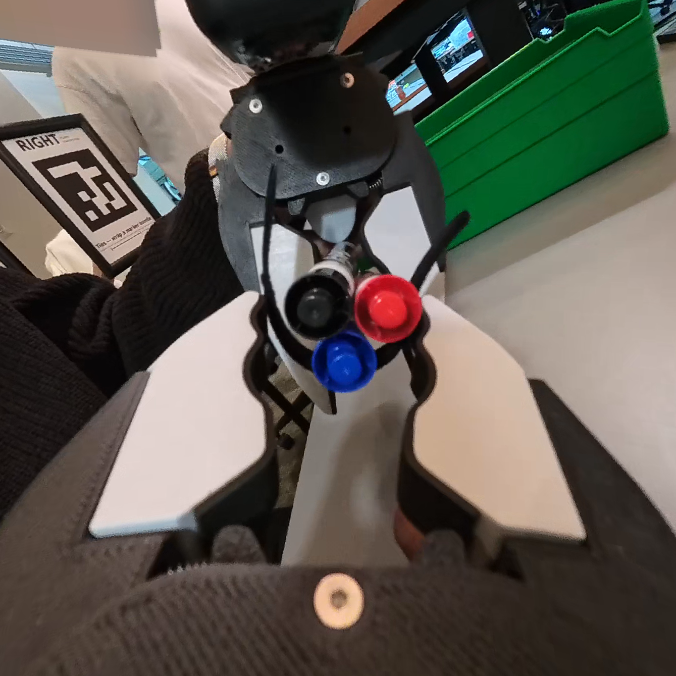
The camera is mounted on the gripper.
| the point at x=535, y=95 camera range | 31 centimetres |
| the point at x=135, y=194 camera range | 92 centimetres |
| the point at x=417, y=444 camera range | 8 centimetres |
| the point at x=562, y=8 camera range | 127 centimetres |
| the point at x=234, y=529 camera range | 6 centimetres |
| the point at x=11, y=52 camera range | 326 centimetres |
